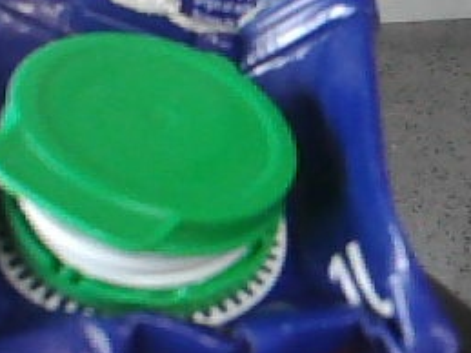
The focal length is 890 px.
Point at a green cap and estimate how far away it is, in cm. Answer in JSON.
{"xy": [137, 135], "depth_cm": 8.1}
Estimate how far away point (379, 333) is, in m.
0.08
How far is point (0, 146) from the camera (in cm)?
7.7
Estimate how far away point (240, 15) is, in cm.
10.4
